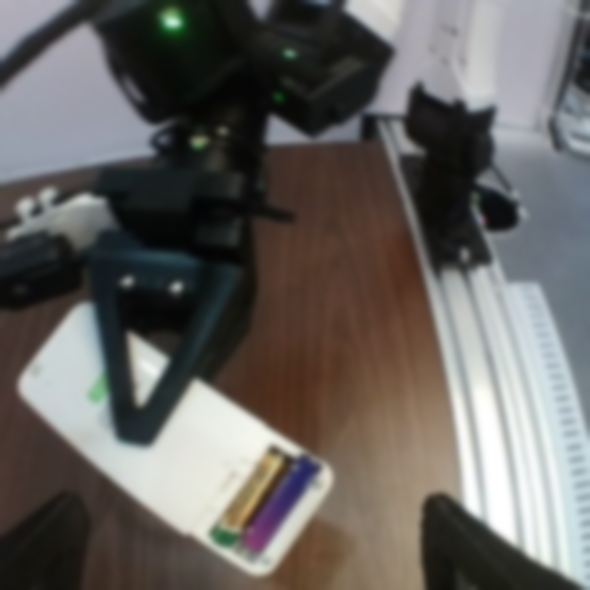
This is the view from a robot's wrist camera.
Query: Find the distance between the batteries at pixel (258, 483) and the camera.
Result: The batteries at pixel (258, 483) has a depth from the camera of 14.9 cm.
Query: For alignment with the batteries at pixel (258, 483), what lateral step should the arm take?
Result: The lateral offset of the batteries at pixel (258, 483) from the gripper fingertips is 0.2 cm right.
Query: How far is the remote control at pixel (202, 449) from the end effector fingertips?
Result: The remote control at pixel (202, 449) lies roughly 6.3 cm from the fingertips.
